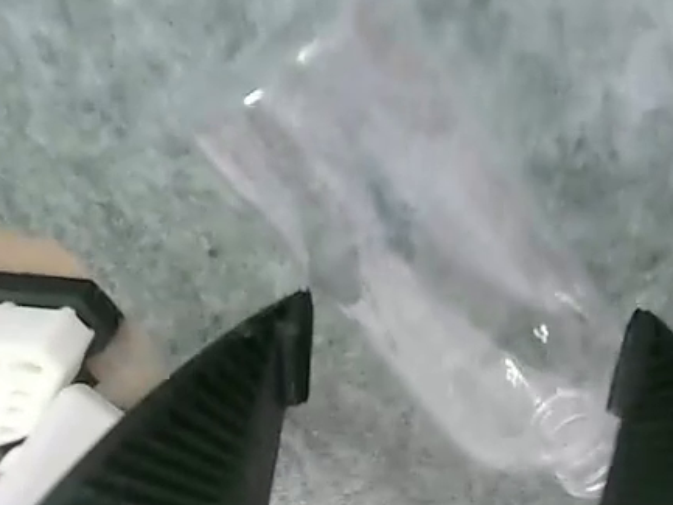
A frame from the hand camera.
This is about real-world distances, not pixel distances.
[request] how far away is the point at (x=664, y=111) from the point at (x=261, y=291)
No need to be exact. Don't use digits.
[reply] Nine centimetres
[request] I'm trying to figure out if the point at (x=261, y=291) or the point at (x=488, y=5) is closer to the camera. Which?
[reply] The point at (x=488, y=5)
[request] camera to the point at (x=420, y=78) distance pls
No need to be exact. Don't use digits.
[reply] Thirteen centimetres
[request] What's the range from the camera to the point at (x=509, y=451)? No need to be exact. Don't use digits.
[reply] Eighteen centimetres
[request] Along the viewing direction, how far away is the point at (x=224, y=435)? No need to be exact. Don't use digits.
[reply] Ten centimetres
